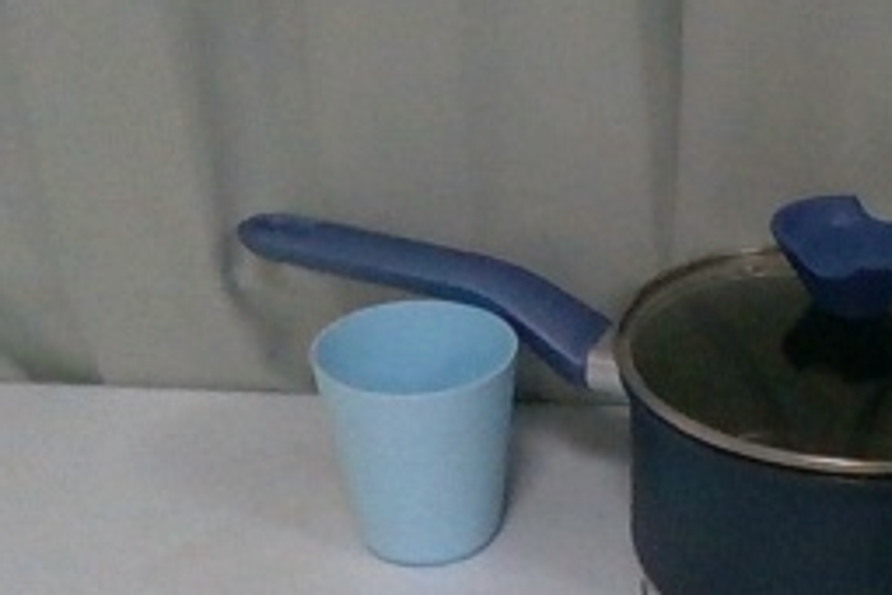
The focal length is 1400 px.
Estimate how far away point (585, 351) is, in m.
0.545
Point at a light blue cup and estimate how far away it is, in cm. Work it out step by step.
Location: (421, 491)
Edges: (414, 302), (414, 565)
Size in the image = 565 - 302 = 263 px
True size ≈ 10.3 cm
Depth = focal length * true size / size in the image = 1400 * 10.3 / 263 = 54.8 cm
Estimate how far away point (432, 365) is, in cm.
55.7
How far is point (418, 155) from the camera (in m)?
0.563
